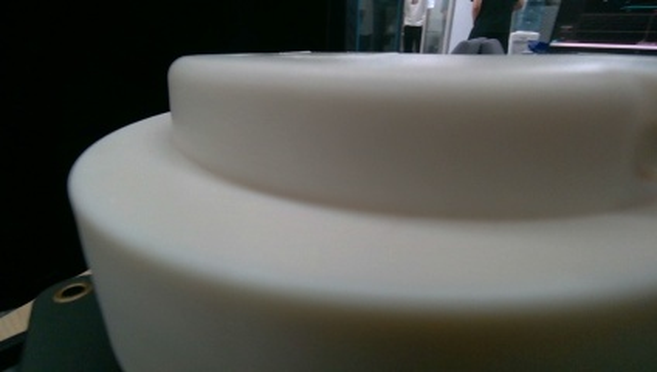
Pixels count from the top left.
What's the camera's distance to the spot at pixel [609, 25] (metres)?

It's 1.319 m away.

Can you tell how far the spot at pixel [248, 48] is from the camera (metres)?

Depth: 1.247 m.

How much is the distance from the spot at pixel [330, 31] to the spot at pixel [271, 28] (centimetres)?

22.3 cm

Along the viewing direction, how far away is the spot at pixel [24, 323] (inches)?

Roughly 11.6 in.

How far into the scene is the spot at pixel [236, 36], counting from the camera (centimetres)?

Roughly 120.5 cm from the viewpoint.

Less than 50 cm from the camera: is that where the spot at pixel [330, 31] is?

No

